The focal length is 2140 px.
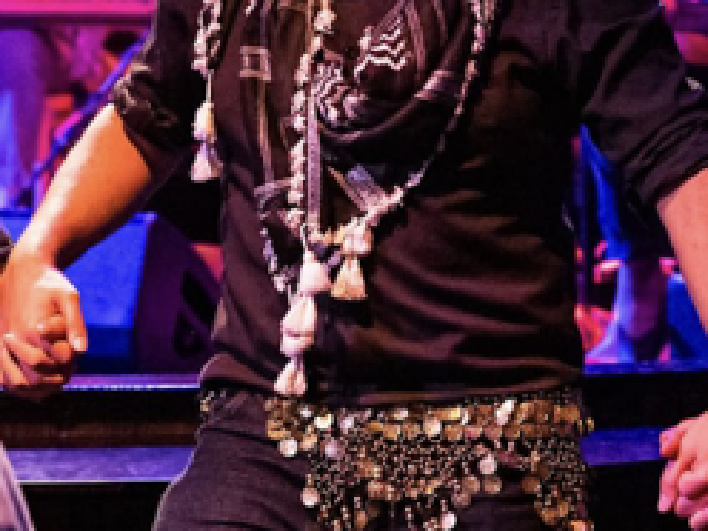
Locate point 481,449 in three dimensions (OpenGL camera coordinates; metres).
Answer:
(0.13, -0.18, -2.14)

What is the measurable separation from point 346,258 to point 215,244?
323 cm

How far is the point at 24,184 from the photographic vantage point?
6387 mm

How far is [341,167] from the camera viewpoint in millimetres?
2201

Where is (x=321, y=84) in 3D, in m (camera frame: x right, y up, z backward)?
(-0.03, 0.19, -2.19)

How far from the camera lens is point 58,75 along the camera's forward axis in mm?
6487

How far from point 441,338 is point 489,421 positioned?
10cm

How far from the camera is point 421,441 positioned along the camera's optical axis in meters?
2.15

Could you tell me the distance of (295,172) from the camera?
87.3 inches

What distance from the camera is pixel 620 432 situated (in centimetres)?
335

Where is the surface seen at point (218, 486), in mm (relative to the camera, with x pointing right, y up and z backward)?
(-140, -228, -2214)

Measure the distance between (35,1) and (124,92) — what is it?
3668mm

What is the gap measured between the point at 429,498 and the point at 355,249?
0.26m

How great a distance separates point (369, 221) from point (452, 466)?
0.85 feet

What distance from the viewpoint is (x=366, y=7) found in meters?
2.22

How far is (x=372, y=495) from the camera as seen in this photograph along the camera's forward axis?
7.02ft

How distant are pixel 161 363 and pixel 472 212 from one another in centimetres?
227

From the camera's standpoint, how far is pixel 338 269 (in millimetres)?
2165
